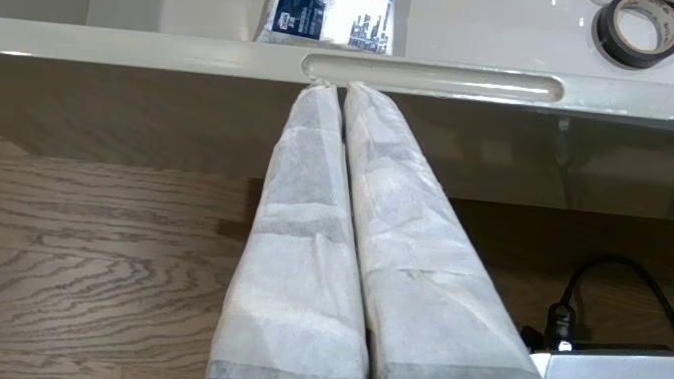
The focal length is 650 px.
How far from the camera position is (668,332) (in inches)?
34.54

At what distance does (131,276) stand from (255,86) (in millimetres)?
618

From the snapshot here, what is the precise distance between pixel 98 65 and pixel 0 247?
0.669 metres

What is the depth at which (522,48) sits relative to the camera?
0.533 meters

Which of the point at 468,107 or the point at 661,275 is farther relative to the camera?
the point at 661,275

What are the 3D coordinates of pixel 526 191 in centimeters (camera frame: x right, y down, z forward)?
(12.7, 0.1, 45.0)

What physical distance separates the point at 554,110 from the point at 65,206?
742 millimetres

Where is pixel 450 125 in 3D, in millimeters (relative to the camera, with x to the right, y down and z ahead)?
(57, -33, 334)

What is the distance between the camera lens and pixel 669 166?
375mm

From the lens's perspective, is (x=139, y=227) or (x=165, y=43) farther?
(x=139, y=227)

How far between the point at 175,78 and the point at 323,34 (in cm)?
19.7

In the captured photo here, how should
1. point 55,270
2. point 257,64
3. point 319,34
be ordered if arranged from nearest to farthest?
point 257,64
point 319,34
point 55,270

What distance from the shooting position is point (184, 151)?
0.443m

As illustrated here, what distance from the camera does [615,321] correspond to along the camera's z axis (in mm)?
877

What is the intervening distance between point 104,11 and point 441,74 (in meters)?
0.340

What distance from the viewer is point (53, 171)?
0.866m

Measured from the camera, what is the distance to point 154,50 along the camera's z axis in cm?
30.2

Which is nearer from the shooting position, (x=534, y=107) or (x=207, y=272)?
(x=534, y=107)

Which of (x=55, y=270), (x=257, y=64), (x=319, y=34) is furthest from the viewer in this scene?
(x=55, y=270)

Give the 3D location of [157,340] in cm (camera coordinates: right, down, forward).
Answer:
(-23.6, 19.7, 84.3)

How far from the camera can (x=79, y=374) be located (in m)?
0.832

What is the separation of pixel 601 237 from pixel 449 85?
2.223ft

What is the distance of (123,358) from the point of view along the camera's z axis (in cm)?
83.7
